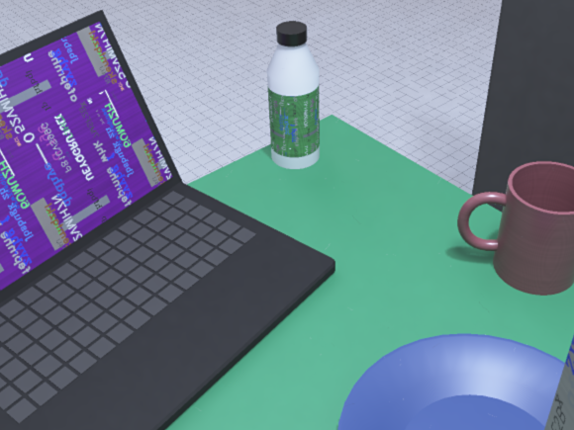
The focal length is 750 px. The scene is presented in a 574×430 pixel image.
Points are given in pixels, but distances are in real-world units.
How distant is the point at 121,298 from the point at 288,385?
0.548 ft

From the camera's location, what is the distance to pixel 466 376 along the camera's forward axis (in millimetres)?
565

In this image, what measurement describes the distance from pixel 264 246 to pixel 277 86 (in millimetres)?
166

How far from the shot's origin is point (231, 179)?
0.785 meters

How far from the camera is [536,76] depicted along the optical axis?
3.354ft

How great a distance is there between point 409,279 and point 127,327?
0.247m

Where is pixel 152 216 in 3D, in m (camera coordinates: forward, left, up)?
(0.720, 0.129, -0.002)

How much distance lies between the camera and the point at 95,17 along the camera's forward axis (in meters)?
0.696

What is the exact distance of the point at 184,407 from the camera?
55.5 cm

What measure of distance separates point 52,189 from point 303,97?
0.839 feet

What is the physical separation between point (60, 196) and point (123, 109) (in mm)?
106

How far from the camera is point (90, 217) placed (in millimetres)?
695

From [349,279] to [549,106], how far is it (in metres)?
0.517

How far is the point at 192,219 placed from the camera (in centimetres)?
71.5

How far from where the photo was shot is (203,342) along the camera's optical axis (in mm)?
596

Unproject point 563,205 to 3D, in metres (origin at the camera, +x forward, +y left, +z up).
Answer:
(0.654, -0.242, 0.009)

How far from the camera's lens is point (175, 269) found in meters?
0.662

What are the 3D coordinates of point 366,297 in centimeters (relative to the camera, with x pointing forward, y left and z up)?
(64.6, -6.9, -7.1)
